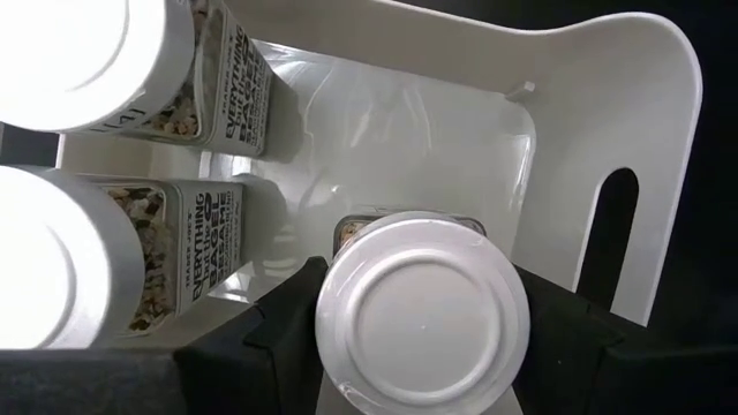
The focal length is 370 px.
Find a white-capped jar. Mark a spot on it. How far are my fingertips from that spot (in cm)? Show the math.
Where the fingertips would meet: pixel (407, 276), depth ≈ 11.0 cm
White-capped jar: pixel (421, 311), depth ≈ 7.4 cm
Forward = object depth - fingertip depth = 7.4 - 11.0 = -3.6 cm
Right of the fingertips ≈ 0.0 cm
Down from the fingertips ≈ 0.1 cm
Straight-line distance = √(forward² + right² + down²) = √((-3.6)² + 0.0² + 0.1²) = 3.6 cm
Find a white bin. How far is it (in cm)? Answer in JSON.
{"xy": [646, 104], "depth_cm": 11.8}
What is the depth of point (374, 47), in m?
0.16
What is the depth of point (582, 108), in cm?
14.6
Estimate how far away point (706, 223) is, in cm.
19.7
